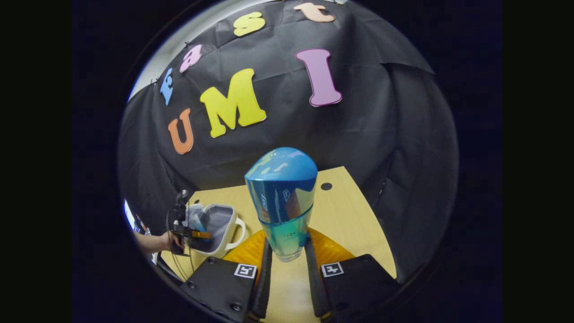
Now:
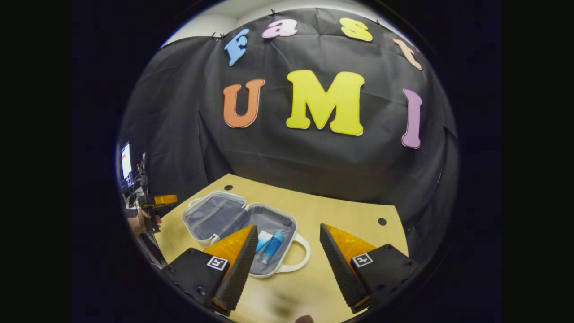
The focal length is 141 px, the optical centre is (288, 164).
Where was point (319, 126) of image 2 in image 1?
[232, 127]
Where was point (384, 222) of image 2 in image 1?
[328, 186]
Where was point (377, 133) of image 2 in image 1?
[280, 109]
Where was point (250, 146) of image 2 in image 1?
[194, 162]
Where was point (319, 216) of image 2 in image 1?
hidden
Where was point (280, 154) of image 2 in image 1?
[215, 160]
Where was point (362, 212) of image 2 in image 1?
hidden
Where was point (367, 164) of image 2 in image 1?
[284, 141]
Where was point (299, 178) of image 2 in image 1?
[239, 173]
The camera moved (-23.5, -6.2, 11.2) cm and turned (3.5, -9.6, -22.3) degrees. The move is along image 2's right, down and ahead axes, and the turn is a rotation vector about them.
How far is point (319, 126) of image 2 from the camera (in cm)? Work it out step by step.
In image 1: (232, 127)
Lens distortion: too large to triangulate
Estimated depth ≈ 61.7 cm
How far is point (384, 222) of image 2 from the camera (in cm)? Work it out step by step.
In image 1: (328, 186)
Lens distortion: too large to triangulate
Estimated depth ≈ 49.8 cm
